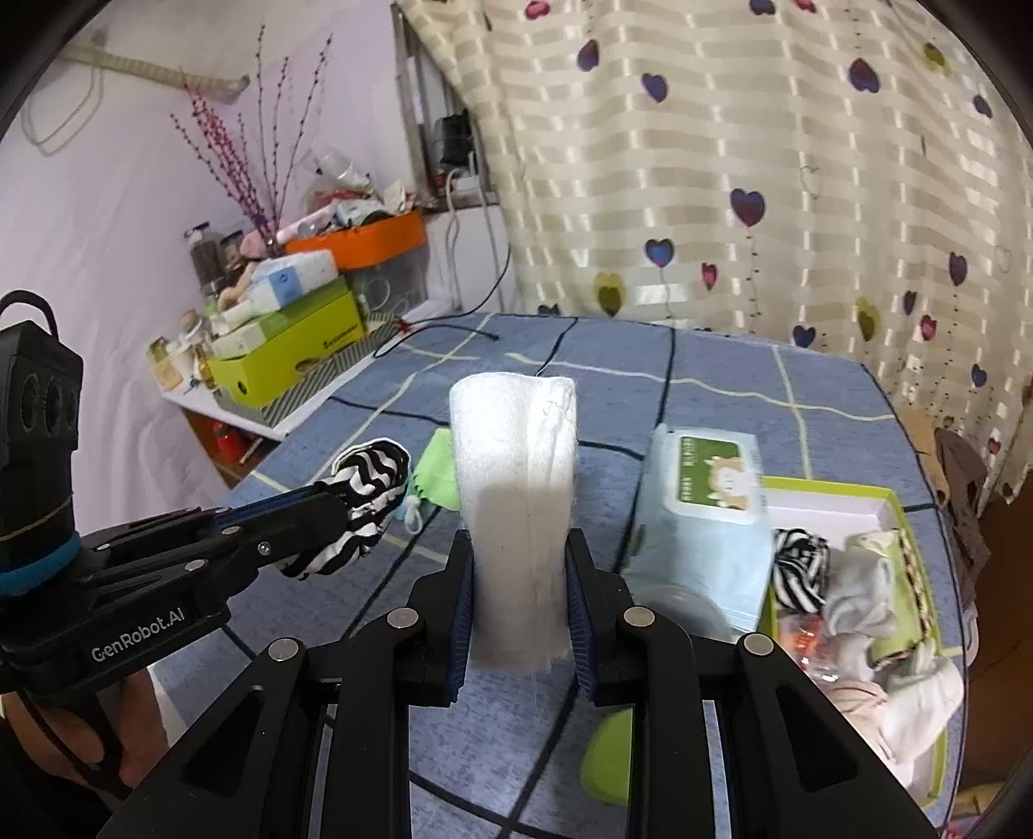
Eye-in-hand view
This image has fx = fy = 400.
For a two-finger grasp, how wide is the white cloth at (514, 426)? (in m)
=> roughly 0.031 m
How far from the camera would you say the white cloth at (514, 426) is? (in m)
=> roughly 0.126 m
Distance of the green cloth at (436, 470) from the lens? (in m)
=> roughly 0.369 m
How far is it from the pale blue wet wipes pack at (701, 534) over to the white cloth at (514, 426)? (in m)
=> roughly 0.152 m
